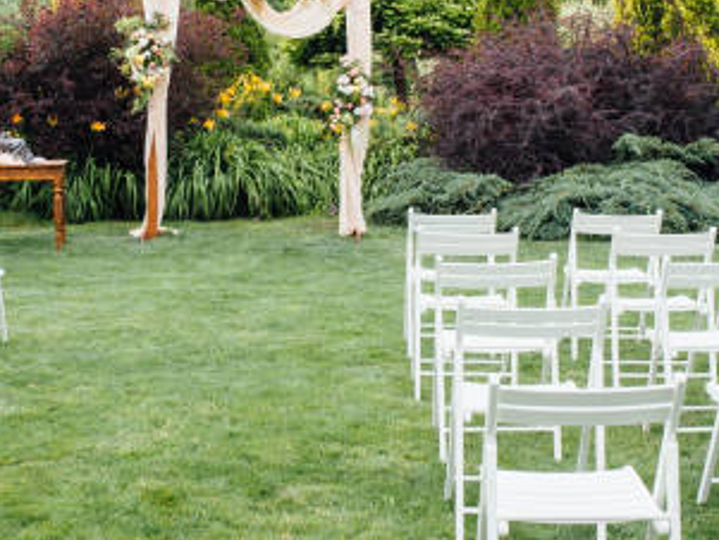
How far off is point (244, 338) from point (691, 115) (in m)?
8.46

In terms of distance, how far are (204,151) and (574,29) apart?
497 centimetres

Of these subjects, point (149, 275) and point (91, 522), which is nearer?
point (91, 522)

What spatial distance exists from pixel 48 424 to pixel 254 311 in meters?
3.14

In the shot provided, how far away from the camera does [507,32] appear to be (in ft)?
49.3

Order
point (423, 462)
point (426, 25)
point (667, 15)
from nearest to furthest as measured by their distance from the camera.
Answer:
point (423, 462)
point (667, 15)
point (426, 25)

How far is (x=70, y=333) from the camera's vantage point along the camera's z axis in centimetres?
803

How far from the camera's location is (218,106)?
639 inches

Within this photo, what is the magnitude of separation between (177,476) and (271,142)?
39.1ft

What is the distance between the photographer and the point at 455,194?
43.6ft

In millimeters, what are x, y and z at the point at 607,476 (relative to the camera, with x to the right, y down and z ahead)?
(747, 623, 3741)

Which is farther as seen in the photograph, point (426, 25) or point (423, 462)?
point (426, 25)

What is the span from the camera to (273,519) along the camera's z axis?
453 centimetres

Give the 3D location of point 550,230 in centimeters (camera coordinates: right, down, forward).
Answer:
(199, -42, 1264)

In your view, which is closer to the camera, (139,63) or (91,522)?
(91,522)

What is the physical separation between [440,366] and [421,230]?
172 centimetres

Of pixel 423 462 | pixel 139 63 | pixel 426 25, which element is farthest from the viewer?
pixel 426 25

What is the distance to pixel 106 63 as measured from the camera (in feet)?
47.6

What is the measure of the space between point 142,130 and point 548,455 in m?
10.4

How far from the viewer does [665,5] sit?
15311 mm

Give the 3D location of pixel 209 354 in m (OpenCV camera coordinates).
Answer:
(-0.94, 0.53, 7.38)

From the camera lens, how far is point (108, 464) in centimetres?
516

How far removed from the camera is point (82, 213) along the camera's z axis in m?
15.0
